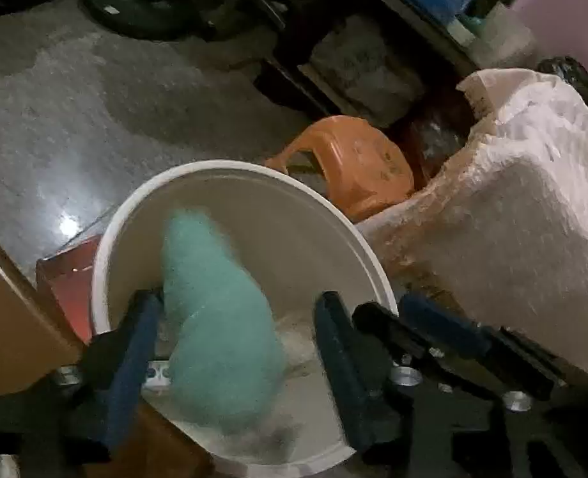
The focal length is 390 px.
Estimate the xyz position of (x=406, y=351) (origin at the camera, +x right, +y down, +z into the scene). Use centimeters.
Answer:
(4.9, 4.8, 15.8)

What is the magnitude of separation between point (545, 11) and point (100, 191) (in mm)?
1048

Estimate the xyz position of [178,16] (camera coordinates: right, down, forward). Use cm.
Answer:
(-30.9, -62.3, 94.7)

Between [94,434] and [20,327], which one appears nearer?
[94,434]

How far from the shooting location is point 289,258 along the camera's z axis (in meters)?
0.43

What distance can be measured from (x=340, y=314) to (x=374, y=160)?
699 millimetres

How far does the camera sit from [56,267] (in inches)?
17.28

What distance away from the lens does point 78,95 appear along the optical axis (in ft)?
2.34

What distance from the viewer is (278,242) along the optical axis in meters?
0.42

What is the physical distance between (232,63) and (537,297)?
94.3 cm

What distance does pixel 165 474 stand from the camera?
0.14 metres

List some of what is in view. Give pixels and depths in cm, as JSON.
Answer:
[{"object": "orange plastic stool", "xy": [361, 160], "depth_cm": 74.8}, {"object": "pink fluffy blanket", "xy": [515, 205], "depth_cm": 40.0}, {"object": "red box", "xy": [64, 281], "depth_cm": 43.4}, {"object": "white bucket", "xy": [240, 174], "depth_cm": 34.8}]

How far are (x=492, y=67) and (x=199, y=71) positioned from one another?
716 millimetres

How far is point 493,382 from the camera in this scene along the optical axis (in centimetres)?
13.4

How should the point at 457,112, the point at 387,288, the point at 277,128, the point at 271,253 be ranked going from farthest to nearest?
the point at 277,128 → the point at 457,112 → the point at 271,253 → the point at 387,288

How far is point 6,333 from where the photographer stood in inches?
4.98

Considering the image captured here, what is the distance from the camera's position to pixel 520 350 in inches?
7.04

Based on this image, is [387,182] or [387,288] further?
[387,182]
